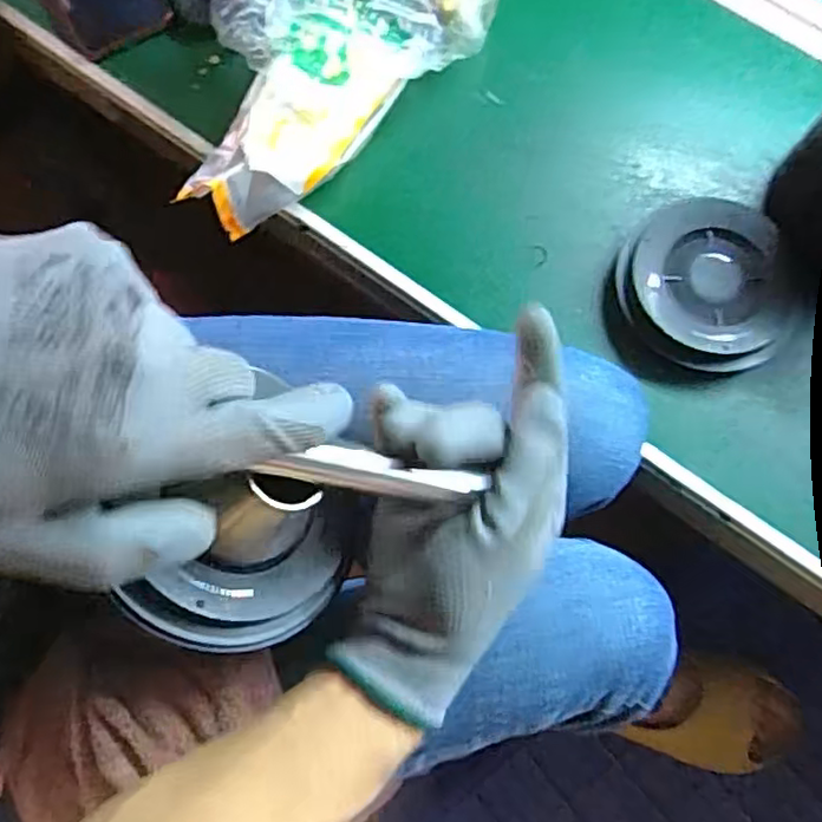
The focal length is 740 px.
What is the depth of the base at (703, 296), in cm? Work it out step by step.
Edges: (613, 285), (789, 286)
Physical size: about 11.9 cm
Apparent size = sqrt((789 - 613)^2 + (286 - 285)^2) = 176 px
Distance from the camera = focal length * physical size / apparent size = 740 * 11.9 / 176 = 50.0 cm
